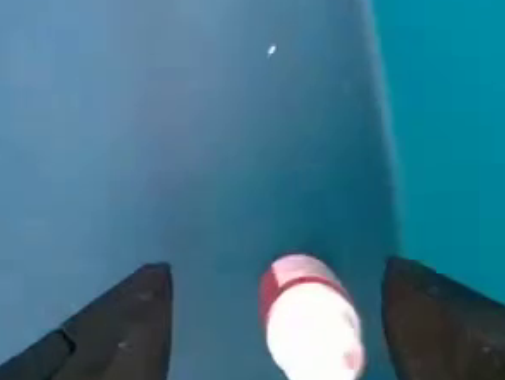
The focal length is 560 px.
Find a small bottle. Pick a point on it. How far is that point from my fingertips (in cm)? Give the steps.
Where the fingertips would meet: pixel (272, 273), depth ≈ 11.0 cm
Small bottle: pixel (310, 315), depth ≈ 9.9 cm
Forward = object depth − fingertip depth = 9.9 − 11.0 = -1.1 cm
Right of the fingertips ≈ 0.6 cm
Down from the fingertips ≈ 0.6 cm
Distance = √(forward² + right² + down²) = √((-1.1)² + 0.6² + 0.6²) = 1.4 cm
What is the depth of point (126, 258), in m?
0.14
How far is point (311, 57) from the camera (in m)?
0.14
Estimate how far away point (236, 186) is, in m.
0.14
